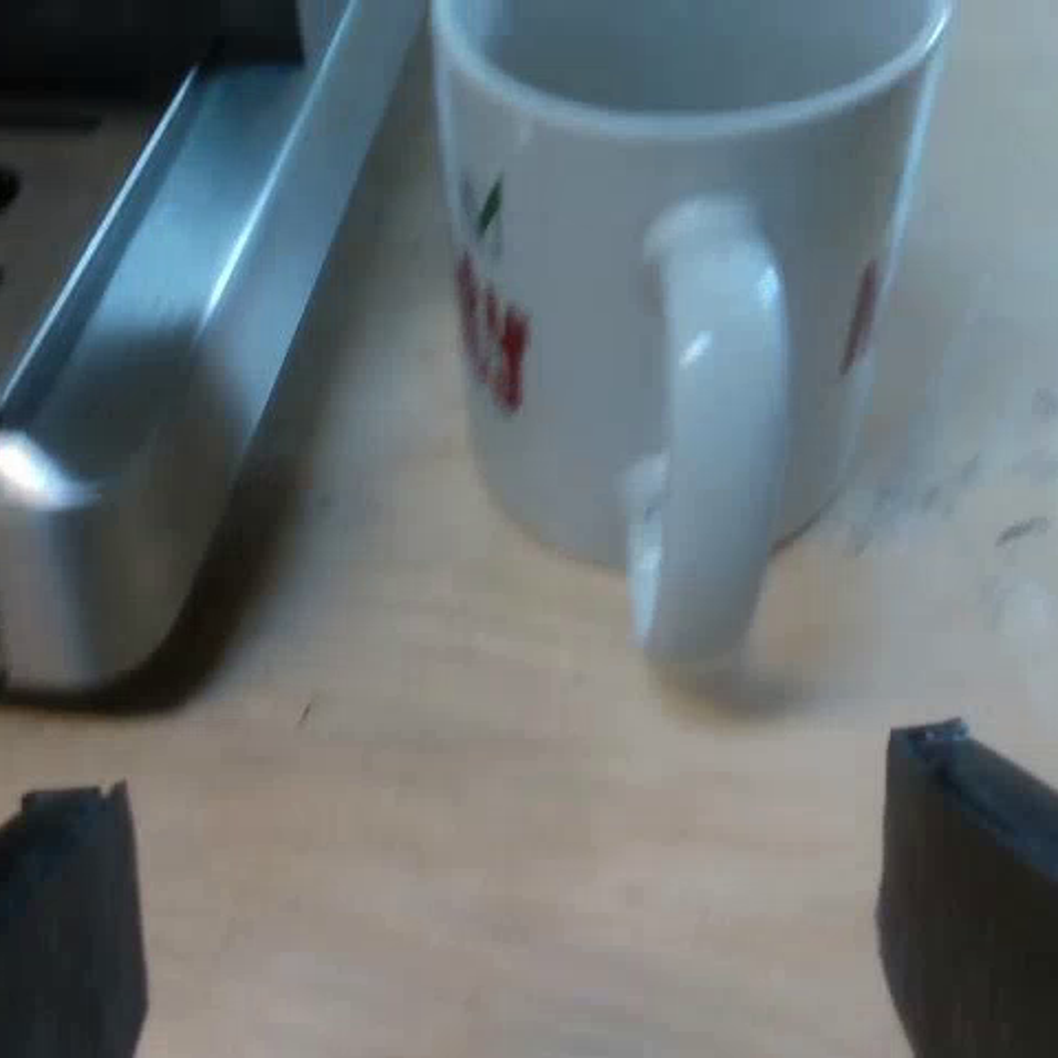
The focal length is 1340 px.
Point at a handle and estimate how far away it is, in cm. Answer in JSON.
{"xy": [704, 497], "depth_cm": 19.3}
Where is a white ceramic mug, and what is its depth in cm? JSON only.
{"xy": [679, 175], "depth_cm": 19.5}
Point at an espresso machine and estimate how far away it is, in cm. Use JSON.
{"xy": [54, 214], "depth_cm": 25.4}
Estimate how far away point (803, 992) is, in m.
0.209
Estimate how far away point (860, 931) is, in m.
0.215
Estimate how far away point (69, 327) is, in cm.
23.5
